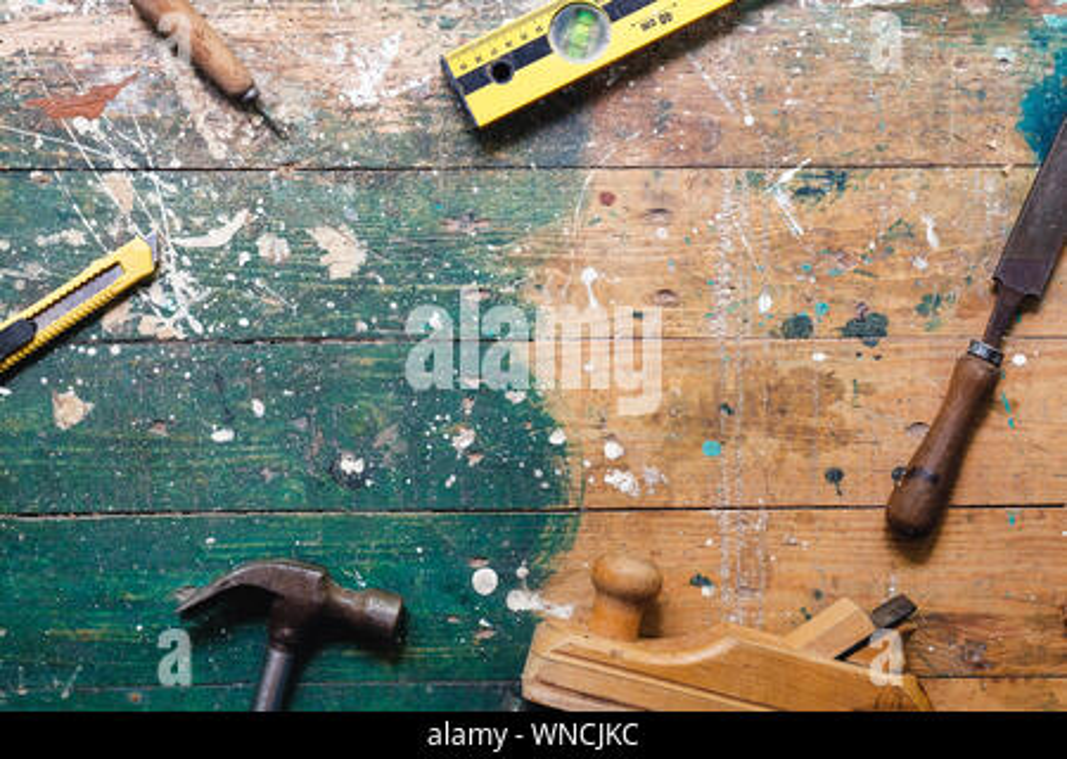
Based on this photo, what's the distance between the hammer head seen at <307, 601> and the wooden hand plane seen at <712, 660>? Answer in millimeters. 253 millimeters
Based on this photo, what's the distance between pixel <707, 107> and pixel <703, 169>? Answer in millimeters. 41 millimeters
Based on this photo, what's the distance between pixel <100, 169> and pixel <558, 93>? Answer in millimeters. 299 millimeters
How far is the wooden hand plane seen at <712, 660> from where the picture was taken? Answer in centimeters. 85.8 centimeters
